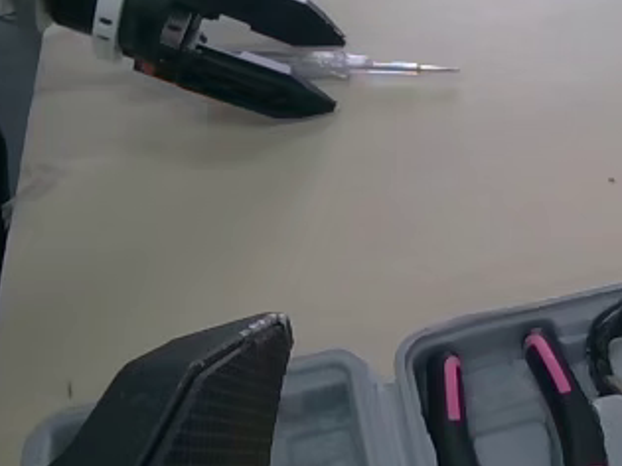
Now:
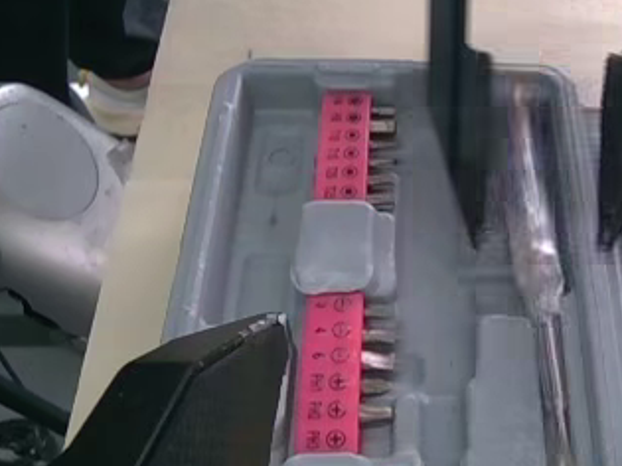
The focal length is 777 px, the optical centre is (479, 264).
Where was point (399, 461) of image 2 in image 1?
out of view
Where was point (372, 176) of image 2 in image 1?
out of view
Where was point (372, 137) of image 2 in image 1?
hidden
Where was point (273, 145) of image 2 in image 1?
out of view
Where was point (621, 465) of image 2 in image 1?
out of view
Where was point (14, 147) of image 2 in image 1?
out of view
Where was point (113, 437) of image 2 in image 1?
on the gripper
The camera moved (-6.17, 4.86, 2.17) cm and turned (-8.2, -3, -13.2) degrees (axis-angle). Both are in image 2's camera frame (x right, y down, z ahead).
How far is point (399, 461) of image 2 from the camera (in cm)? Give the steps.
In image 1: out of view, so can't triangulate
Estimated depth: about 19.4 cm
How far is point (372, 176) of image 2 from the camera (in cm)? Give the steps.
In image 1: out of view, so can't triangulate
Estimated depth: about 24.6 cm
